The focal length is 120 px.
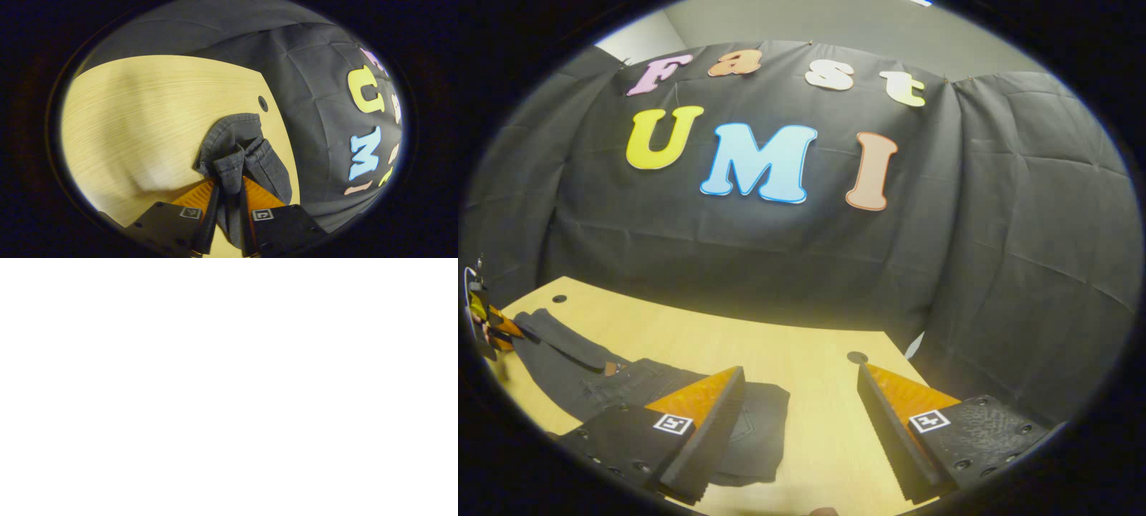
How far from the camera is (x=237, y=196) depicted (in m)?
0.093

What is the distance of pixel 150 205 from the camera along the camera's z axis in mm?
68
